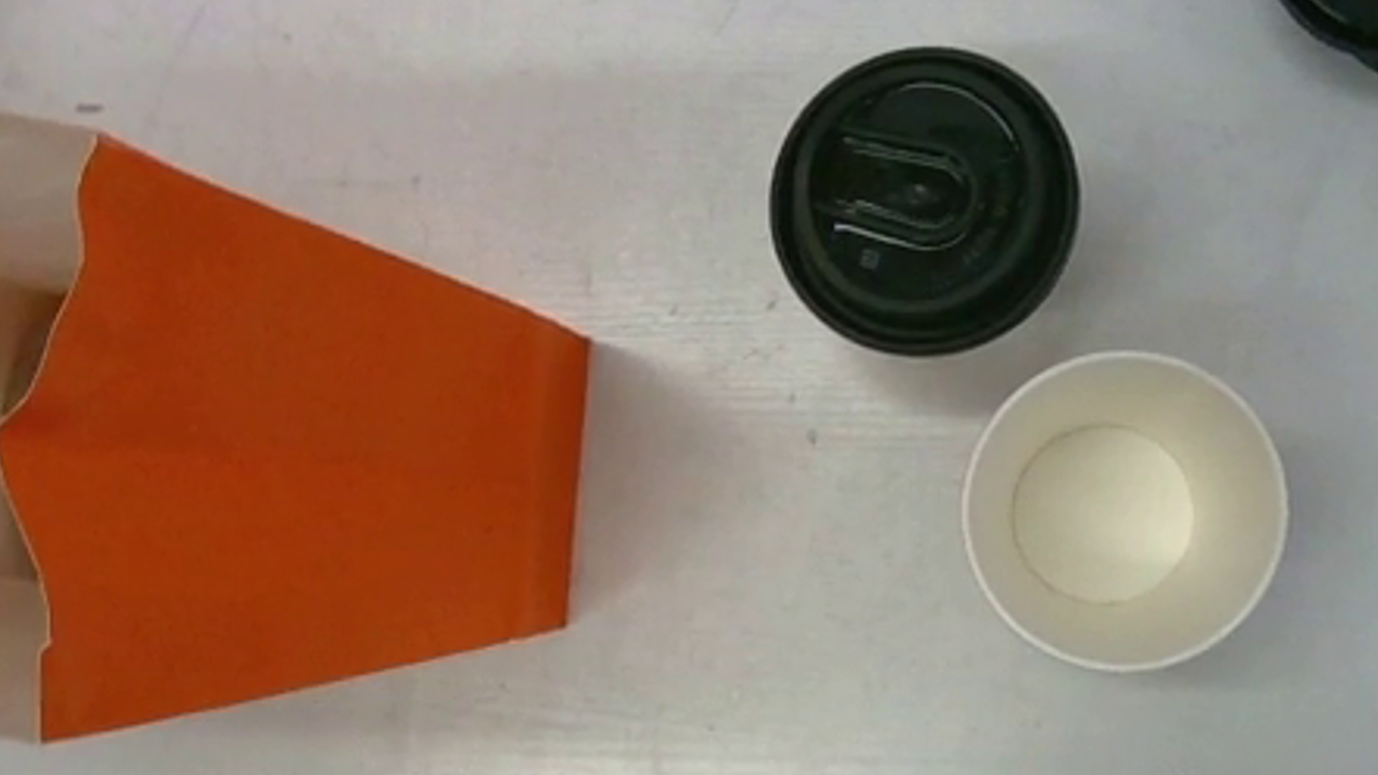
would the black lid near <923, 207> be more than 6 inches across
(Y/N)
N
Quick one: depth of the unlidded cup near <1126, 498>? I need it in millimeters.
Around 421 millimeters.
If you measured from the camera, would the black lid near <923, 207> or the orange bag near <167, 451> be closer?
Looks like the orange bag.
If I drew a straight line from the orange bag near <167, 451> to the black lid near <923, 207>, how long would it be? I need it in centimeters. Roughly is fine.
It comes to 20 centimeters.
